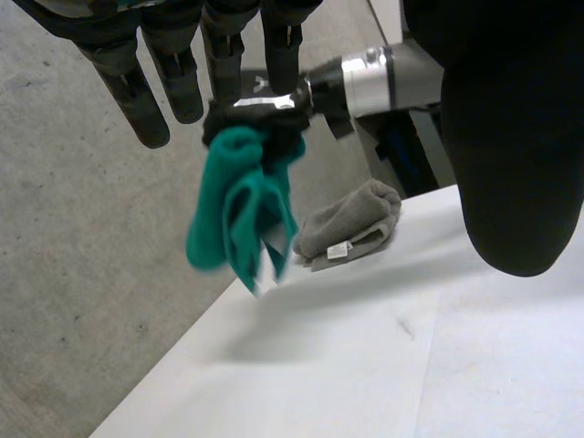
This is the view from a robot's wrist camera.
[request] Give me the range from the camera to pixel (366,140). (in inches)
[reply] 71.4 in
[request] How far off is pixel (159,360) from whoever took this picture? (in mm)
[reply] 707 mm
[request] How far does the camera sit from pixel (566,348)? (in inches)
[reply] 12.0 in
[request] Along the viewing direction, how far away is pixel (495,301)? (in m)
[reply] 0.391 m
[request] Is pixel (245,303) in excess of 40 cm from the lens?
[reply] yes
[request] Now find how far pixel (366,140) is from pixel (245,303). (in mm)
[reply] 1311 mm
